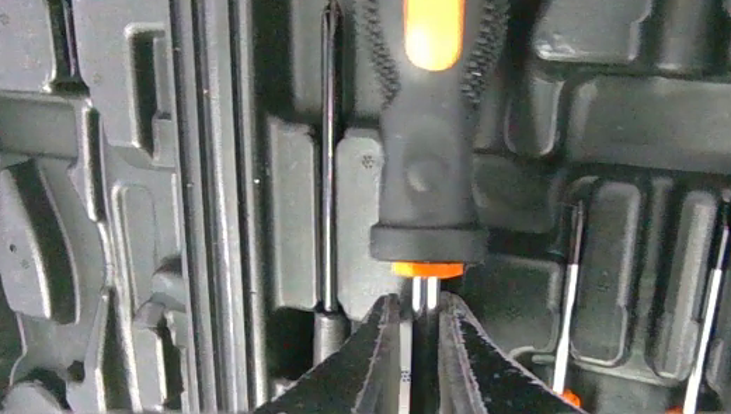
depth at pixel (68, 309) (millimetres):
235
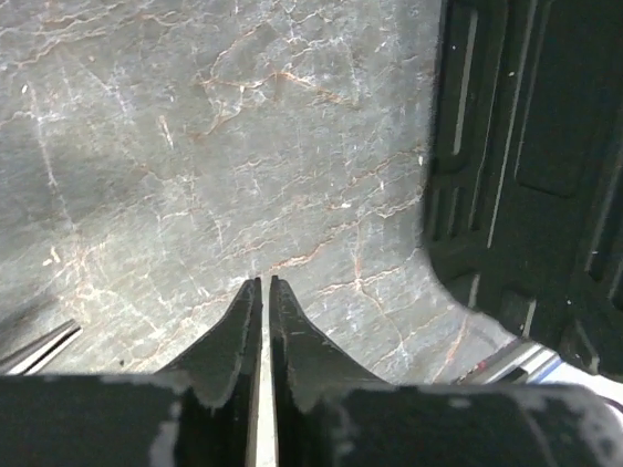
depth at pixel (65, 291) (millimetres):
162
